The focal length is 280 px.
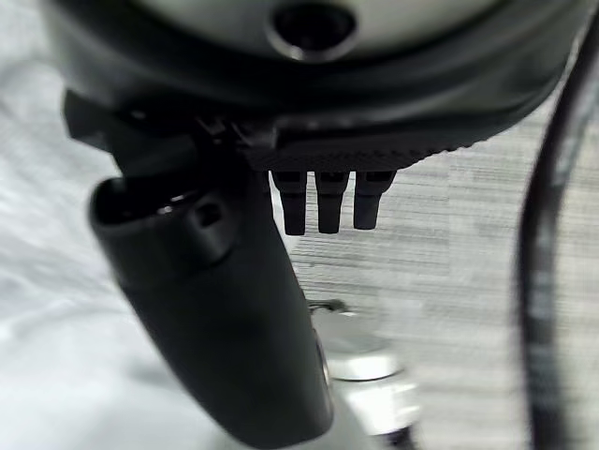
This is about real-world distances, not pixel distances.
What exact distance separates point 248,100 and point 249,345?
0.058 meters

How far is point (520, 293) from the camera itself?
8.2cm

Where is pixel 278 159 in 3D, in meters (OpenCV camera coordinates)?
(-0.005, -0.019, 0.072)

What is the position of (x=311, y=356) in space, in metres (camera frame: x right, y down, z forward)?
(0.004, 0.039, 0.090)

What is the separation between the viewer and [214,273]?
0.064 meters

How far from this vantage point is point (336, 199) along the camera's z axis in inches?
6.28

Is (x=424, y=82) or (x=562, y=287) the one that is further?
(x=562, y=287)

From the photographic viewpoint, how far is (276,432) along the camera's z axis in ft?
0.309

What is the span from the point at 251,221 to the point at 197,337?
0.031m

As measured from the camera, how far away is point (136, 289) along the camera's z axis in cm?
6.3

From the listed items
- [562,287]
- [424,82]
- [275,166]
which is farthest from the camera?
[562,287]

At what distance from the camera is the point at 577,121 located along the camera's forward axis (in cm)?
7.1

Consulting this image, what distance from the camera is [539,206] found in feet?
0.249

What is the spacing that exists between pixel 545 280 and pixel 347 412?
0.150 meters

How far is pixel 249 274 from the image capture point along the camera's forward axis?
69 mm

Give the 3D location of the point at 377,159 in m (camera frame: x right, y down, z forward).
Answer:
(0.022, -0.021, 0.078)

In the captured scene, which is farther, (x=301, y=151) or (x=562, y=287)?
(x=562, y=287)

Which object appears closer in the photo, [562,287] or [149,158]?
[149,158]

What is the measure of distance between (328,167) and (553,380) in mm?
86

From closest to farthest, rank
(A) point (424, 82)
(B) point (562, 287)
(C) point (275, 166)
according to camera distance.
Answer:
(A) point (424, 82), (C) point (275, 166), (B) point (562, 287)

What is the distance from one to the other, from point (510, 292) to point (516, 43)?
1.824ft

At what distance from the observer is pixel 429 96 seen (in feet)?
0.186

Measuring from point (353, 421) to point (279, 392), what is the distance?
12.7cm
